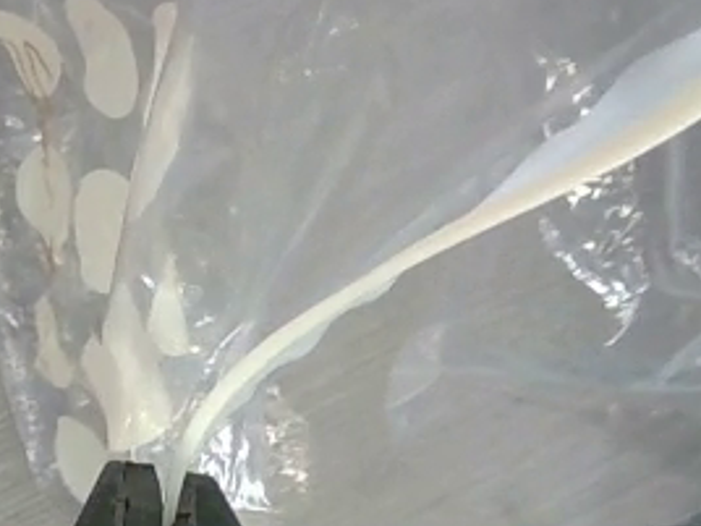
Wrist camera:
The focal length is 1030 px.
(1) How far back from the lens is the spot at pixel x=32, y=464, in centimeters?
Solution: 31.5 cm
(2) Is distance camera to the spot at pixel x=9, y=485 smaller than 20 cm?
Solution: nope
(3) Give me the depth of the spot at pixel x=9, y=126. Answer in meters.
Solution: 0.292 m
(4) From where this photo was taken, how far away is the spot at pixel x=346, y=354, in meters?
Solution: 0.366 m
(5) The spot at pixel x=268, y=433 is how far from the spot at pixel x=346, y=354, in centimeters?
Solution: 3.9 cm
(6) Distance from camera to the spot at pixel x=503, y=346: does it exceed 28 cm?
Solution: yep
